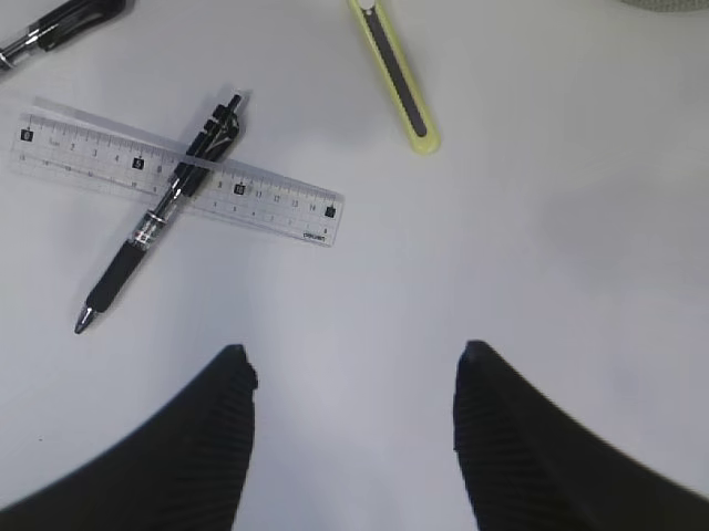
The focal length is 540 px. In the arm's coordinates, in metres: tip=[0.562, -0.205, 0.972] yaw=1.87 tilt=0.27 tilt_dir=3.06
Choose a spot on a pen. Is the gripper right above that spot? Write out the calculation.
Pen: pixel (213, 143)
Spot straight below the gripper: (311, 233)
Gap right in the image ≈ -0.050 m
Gap up in the image ≈ 0.048 m
Image right, in the arm's axes = (cos(yaw), sin(yaw)) = (cos(1.87), sin(1.87)) = (-0.295, 0.956)
Image up, in the arm's axes = (-sin(yaw), cos(yaw)) = (-0.956, -0.295)
Move = gap right · image right + gap up · image up = -0.050 · (-0.295, 0.956) + 0.048 · (-0.956, -0.295) = (-0.031, -0.062) m
Goal = tip + move = (0.562, -0.205) + (-0.031, -0.062) = (0.531, -0.267) m
Distance to move = √((-0.031)² + (-0.062)²) = 0.069 m
Lined up (within 0.02 m)? 0.069 ≥ 0.02, so no
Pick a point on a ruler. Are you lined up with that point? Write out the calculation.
Ruler: pixel (52, 149)
Spot straight below the gripper: (311, 233)
Gap right in the image ≈ -0.124 m
Gap up in the image ≈ 0.045 m
Image right, in the arm's axes = (cos(yaw), sin(yaw)) = (cos(1.87), sin(1.87)) = (-0.295, 0.956)
Image up, in the arm's axes = (-sin(yaw), cos(yaw)) = (-0.956, -0.295)
Move = gap right · image right + gap up · image up = -0.124 · (-0.295, 0.956) + 0.045 · (-0.956, -0.295) = (-0.006, -0.132) m
Goal = tip + move = (0.562, -0.205) + (-0.006, -0.132) = (0.556, -0.337) m
Distance to move = √((-0.006)² + (-0.132)²) = 0.132 m
Lined up (within 0.02 m)? 0.132 ≥ 0.02, so no
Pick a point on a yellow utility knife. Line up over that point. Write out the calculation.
Yellow utility knife: pixel (429, 137)
Spot straight below the gripper: (311, 233)
Gap right in the image ≈ 0.064 m
Gap up in the image ≈ 0.051 m
Image right, in the arm's axes = (cos(yaw), sin(yaw)) = (cos(1.87), sin(1.87)) = (-0.295, 0.956)
Image up, in the arm's axes = (-sin(yaw), cos(yaw)) = (-0.956, -0.295)
Move = gap right · image right + gap up · image up = 0.064 · (-0.295, 0.956) + 0.051 · (-0.956, -0.295) = (-0.068, 0.046) m
Goal = tip + move = (0.562, -0.205) + (-0.068, 0.046) = (0.494, -0.159) m
Distance to move = √((-0.068)² + 0.046²) = 0.082 m
Lined up to begin with (within 0.02 m)? 0.082 ≥ 0.02, so no
